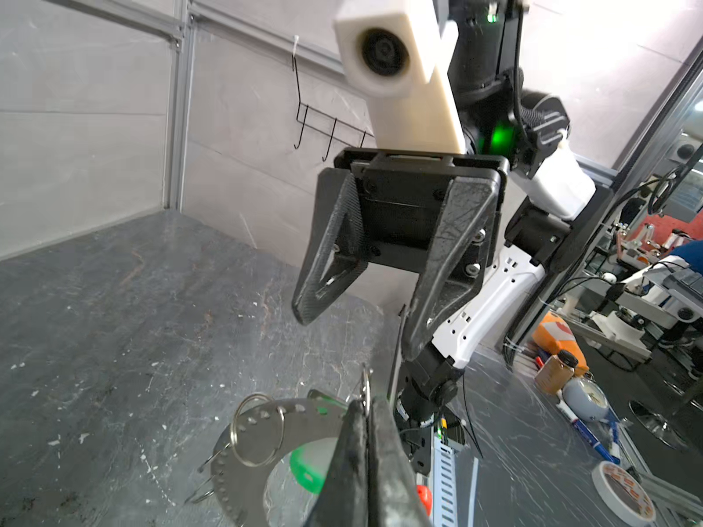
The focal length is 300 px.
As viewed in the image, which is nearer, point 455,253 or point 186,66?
point 455,253

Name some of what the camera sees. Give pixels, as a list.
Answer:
- green oblong plastic key tag (306, 470)

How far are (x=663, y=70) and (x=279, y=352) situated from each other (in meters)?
0.87

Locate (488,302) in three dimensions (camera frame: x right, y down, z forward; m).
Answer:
(0.211, 0.055, 0.441)

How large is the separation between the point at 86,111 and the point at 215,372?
54.3cm

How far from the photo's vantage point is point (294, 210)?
0.82 meters

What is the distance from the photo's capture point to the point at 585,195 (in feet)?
1.04

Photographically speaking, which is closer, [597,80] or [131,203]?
[597,80]

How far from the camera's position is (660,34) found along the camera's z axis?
1.584ft

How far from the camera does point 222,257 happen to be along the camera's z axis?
748 mm

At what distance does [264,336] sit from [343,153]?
19.02 inches

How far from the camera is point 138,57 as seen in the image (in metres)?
0.64

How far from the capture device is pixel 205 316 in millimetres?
582

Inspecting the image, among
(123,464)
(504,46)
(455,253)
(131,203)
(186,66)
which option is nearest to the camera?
(455,253)

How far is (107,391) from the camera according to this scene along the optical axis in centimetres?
43.0

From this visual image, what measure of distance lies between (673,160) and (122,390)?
997mm

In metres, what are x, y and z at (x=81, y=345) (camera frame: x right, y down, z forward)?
(-0.396, 0.113, 0.467)

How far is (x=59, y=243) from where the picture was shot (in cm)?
61.7
